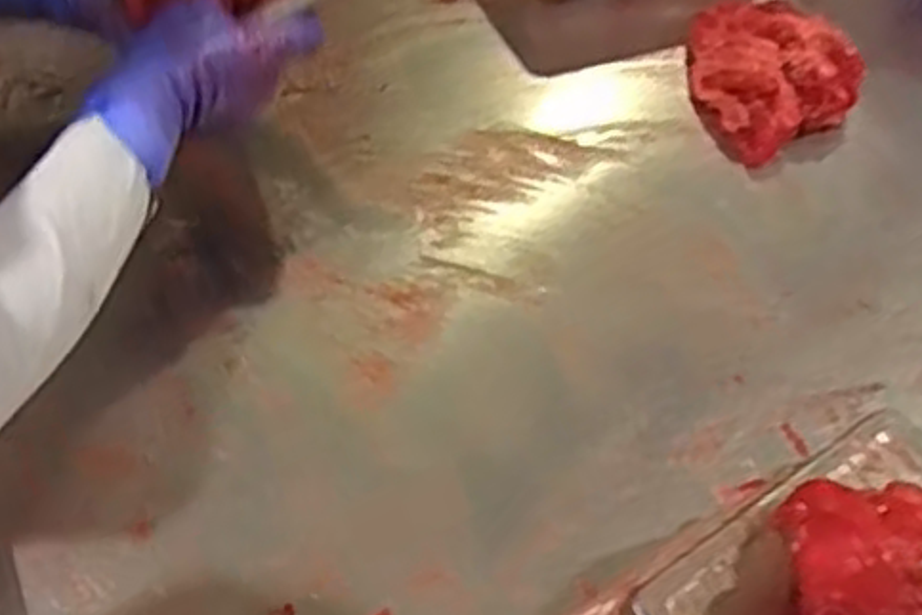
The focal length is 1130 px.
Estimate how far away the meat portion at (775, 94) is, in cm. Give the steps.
Endpoints: (687, 78), (864, 78)
Physical span ≈ 12.9 cm
Span in the image = 864 - 687 = 177 px
Depth = focal length × physical span / span in the image = 1130 × 12.9 / 177 = 82.4 cm
